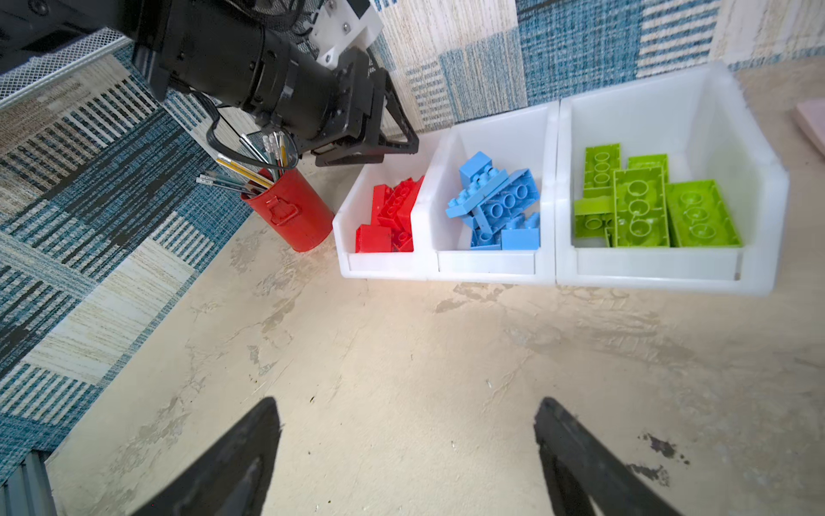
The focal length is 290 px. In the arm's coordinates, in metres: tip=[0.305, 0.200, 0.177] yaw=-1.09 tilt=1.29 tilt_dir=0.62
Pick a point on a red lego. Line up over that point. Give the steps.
Red lego: at (374, 237)
Spot straight below the gripper: (503, 496)
Gap right in the image ≈ -0.087 m
Gap up in the image ≈ 0.231 m
Image right, in the arm's axes = (cos(yaw), sin(yaw)) = (cos(-1.09), sin(-1.09)) = (0.462, -0.887)
Image up, in the arm's axes = (-sin(yaw), cos(yaw)) = (0.887, 0.462)
Move = gap right × image right + gap up × image up = -0.087 × (0.462, -0.887) + 0.231 × (0.887, 0.462) = (0.165, 0.184) m
Target = tip + move = (0.305, 0.200) + (0.165, 0.184) = (0.470, 0.384) m
Distance to move = √(0.165² + 0.184²) = 0.247 m
Already lined up (within 0.02 m)? 0.247 ≥ 0.02, so no
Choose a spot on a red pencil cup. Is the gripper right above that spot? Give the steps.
Red pencil cup: at (290, 207)
Spot straight below the gripper: (503, 496)
Gap right in the image ≈ -0.221 m
Gap up in the image ≈ 0.326 m
Image right, in the arm's axes = (cos(yaw), sin(yaw)) = (cos(-1.09), sin(-1.09)) = (0.462, -0.887)
Image up, in the arm's axes = (-sin(yaw), cos(yaw)) = (0.887, 0.462)
Move = gap right × image right + gap up × image up = -0.221 × (0.462, -0.887) + 0.326 × (0.887, 0.462) = (0.187, 0.347) m
Target = tip + move = (0.305, 0.200) + (0.187, 0.347) = (0.492, 0.547) m
Distance to move = √(0.187² + 0.347²) = 0.394 m
Lined up (within 0.02 m)? 0.394 ≥ 0.02, so no
